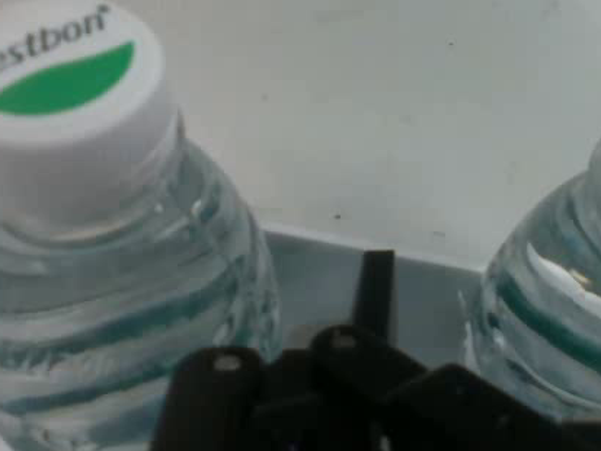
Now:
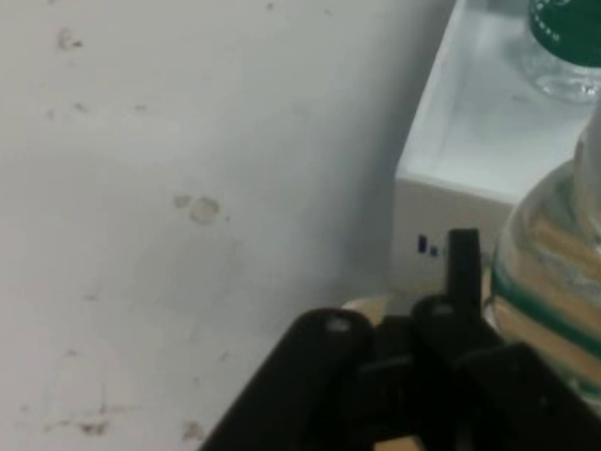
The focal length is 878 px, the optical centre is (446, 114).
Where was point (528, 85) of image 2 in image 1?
out of view
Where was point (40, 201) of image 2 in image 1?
out of view
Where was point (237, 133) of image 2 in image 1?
out of view
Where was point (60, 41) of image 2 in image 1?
out of view
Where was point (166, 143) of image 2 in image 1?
out of view
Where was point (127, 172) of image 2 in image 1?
out of view
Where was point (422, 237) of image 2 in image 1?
out of view
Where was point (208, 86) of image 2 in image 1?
out of view
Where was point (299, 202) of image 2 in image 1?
out of view
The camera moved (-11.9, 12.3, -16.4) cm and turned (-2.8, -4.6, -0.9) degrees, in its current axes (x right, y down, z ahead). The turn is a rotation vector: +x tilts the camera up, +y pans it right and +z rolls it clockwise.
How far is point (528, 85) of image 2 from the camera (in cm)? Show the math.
In image 1: out of view, so can't triangulate
Depth ≈ 41.9 cm
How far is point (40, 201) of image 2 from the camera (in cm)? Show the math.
In image 1: out of view, so can't triangulate
Depth ≈ 37.0 cm
